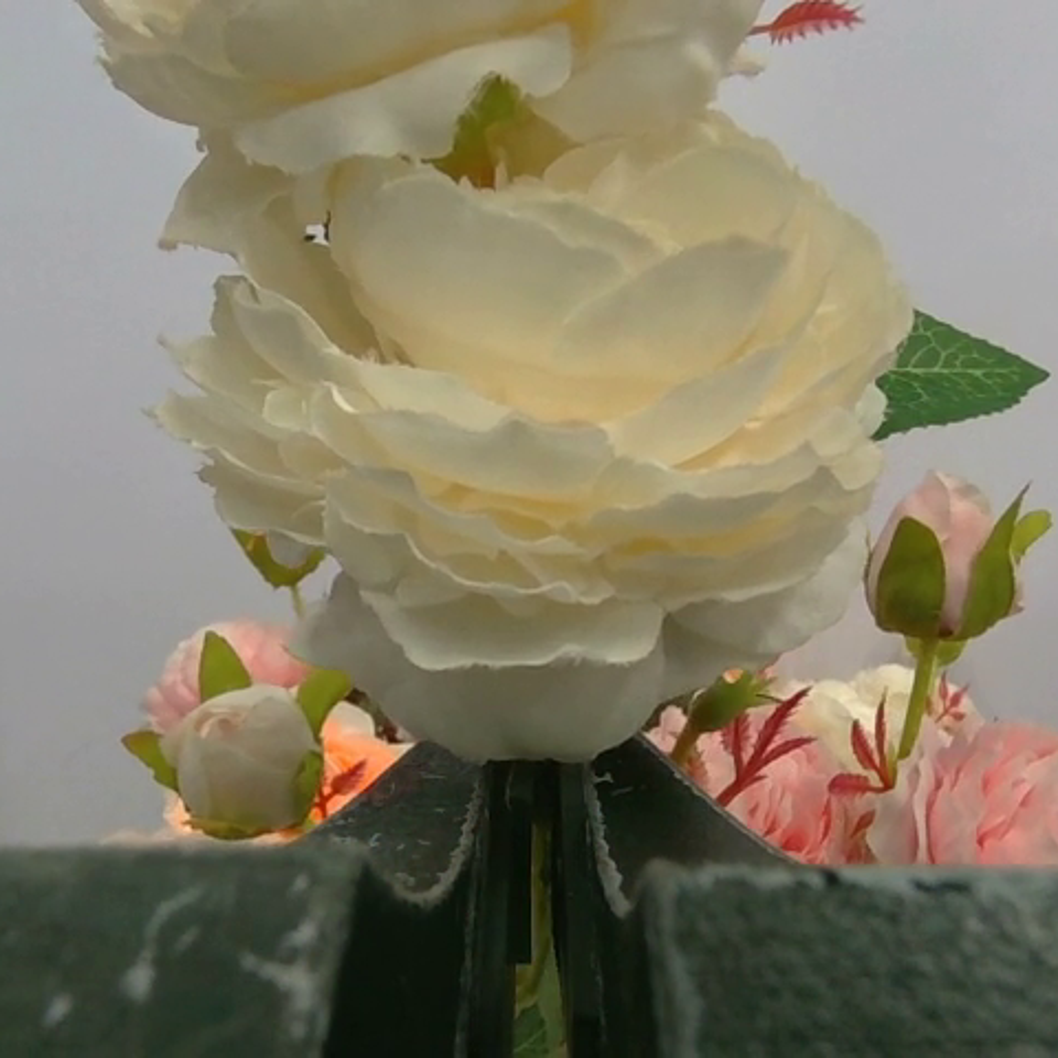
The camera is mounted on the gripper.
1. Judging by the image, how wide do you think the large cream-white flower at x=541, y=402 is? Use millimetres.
64mm.
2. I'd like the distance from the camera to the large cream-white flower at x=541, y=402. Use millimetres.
81mm.
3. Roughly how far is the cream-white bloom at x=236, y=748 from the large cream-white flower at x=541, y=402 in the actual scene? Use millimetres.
105mm.
